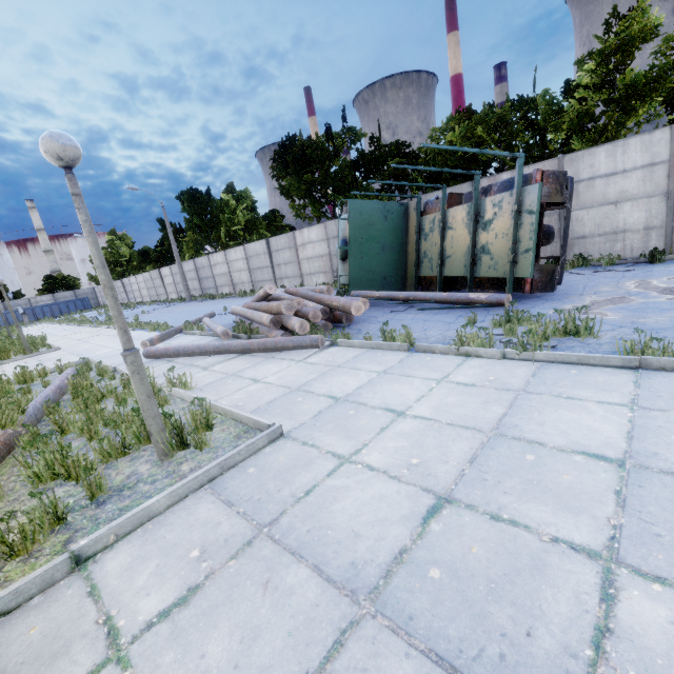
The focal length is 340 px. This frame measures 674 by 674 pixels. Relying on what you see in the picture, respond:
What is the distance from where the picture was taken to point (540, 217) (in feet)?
25.6

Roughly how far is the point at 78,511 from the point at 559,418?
4.76 meters

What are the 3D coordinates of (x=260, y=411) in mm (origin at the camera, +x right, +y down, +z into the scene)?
(-1075, 1046, 4746)

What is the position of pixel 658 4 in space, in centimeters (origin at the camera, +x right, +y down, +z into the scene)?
(5361, -5537, 5616)

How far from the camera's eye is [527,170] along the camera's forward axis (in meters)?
12.3

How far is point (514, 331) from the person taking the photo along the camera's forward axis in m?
5.77

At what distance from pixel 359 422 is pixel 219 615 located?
2.25m

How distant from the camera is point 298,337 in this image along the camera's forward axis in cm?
738

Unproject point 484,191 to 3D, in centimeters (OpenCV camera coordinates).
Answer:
(399, -393, 908)

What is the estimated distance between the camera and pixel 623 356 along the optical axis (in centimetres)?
405

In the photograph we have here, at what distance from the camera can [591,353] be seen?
465cm

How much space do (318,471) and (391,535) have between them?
101 cm

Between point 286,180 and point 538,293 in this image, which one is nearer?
point 538,293

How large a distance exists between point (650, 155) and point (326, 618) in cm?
1434

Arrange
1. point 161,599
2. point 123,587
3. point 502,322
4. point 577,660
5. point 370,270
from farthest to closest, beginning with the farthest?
point 370,270, point 502,322, point 123,587, point 161,599, point 577,660

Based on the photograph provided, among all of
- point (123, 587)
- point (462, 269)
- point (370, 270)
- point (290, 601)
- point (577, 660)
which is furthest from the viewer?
point (370, 270)

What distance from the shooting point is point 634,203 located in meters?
10.6

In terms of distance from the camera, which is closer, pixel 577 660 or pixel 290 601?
pixel 577 660

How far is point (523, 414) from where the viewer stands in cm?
350

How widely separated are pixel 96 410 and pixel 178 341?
637 centimetres

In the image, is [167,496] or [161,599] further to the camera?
[167,496]

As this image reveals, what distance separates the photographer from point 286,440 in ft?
12.6

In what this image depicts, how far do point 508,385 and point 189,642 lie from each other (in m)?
3.88
